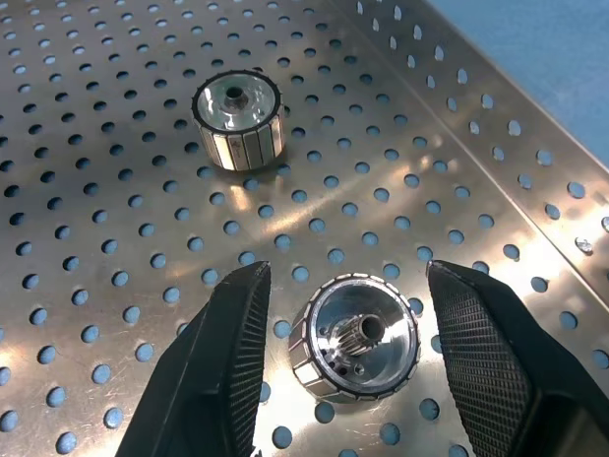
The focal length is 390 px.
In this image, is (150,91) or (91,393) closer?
(91,393)

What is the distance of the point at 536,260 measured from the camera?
175 millimetres

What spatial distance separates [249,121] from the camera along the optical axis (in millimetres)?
171

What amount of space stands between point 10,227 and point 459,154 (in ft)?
0.73

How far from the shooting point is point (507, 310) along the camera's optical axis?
7.4 cm

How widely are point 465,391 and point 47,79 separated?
0.875 feet

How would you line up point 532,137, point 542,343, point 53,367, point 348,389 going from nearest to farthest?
1. point 542,343
2. point 348,389
3. point 53,367
4. point 532,137

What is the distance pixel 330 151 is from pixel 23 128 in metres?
0.17

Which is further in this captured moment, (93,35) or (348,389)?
(93,35)

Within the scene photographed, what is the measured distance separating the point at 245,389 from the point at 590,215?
0.19m

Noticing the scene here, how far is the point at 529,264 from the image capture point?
174 millimetres

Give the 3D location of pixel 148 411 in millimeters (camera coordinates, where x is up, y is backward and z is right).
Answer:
(-29, -61, -25)

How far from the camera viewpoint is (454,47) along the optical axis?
22.1cm

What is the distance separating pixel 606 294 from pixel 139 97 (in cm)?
25.3

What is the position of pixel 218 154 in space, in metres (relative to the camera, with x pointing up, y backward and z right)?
(0.034, -0.179, -0.040)

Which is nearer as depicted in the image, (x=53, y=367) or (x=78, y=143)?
(x=53, y=367)

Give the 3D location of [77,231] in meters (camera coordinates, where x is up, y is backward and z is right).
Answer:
(-0.002, -0.183, -0.109)

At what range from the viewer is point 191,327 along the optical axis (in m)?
0.07

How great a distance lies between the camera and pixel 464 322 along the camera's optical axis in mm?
83

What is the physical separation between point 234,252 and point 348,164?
7.3 centimetres

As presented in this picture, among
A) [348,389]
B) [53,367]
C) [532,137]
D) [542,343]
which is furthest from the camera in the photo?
[532,137]

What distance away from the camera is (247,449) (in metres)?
0.07

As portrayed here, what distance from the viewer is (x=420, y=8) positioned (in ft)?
0.76
